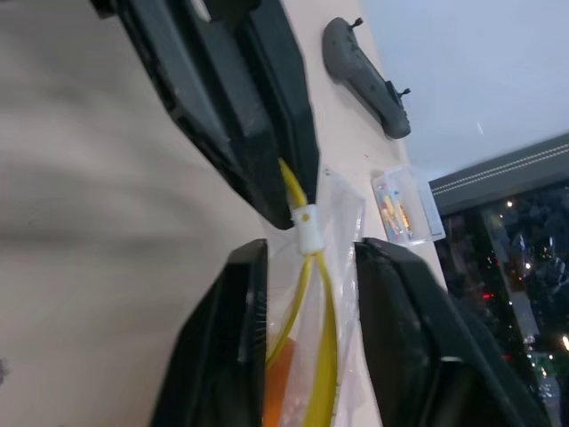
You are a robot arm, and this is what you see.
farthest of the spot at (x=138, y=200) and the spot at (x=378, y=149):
The spot at (x=378, y=149).
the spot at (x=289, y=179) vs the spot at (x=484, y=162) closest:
The spot at (x=289, y=179).
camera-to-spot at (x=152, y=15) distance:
7 centimeters.
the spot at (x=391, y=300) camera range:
7 centimeters.
